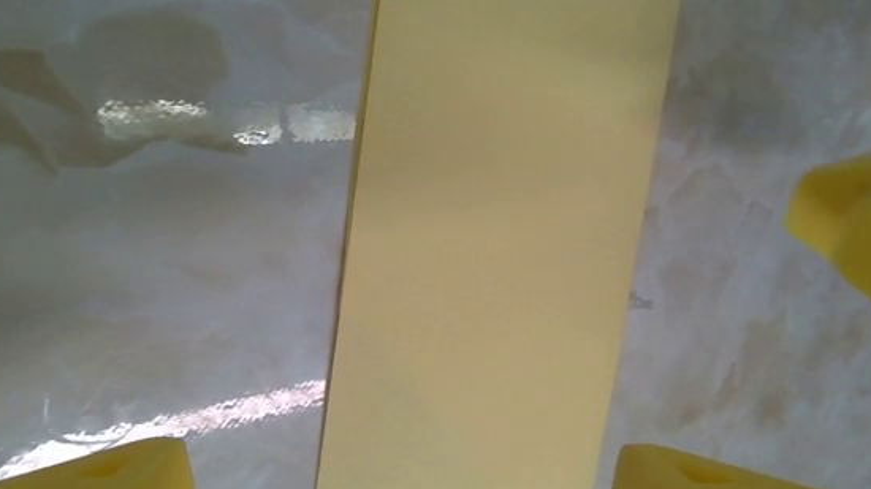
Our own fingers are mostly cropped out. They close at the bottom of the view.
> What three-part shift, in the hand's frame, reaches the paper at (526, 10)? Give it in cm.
3.0 centimetres right / 5.7 centimetres up / 9.5 centimetres forward
